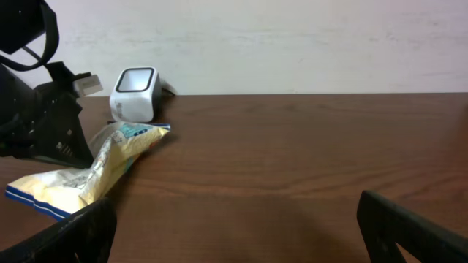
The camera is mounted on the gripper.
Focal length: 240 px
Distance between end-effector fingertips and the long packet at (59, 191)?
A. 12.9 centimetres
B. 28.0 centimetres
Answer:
B.
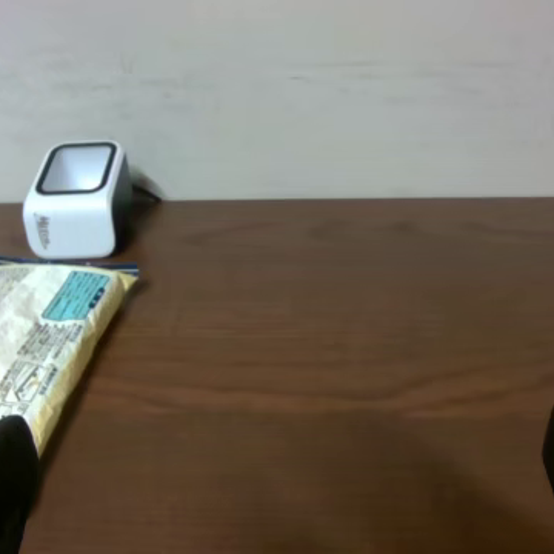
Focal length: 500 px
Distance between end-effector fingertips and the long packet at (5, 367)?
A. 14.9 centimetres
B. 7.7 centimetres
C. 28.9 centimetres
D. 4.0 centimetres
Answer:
C.
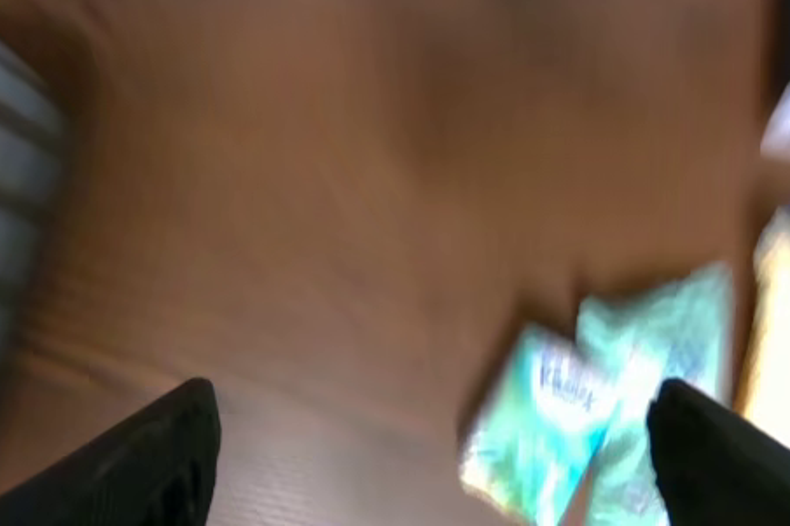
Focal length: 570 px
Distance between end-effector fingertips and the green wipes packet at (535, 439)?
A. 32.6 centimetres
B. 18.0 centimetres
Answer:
B.
